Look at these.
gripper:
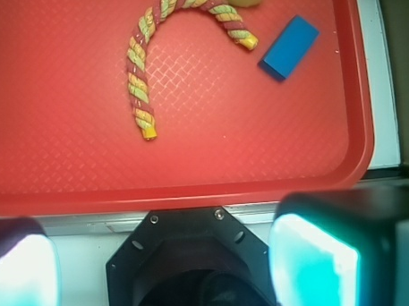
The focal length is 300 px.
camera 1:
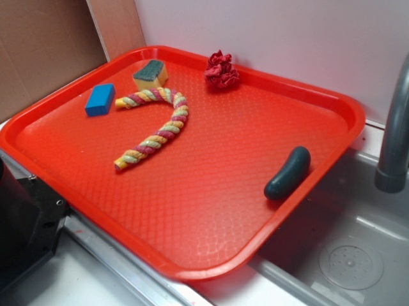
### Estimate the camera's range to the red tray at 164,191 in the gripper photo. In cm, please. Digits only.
27.9

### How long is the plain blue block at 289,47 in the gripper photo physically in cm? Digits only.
6.5

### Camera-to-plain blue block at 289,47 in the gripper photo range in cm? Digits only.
28.1

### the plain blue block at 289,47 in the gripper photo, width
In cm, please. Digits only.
3.1

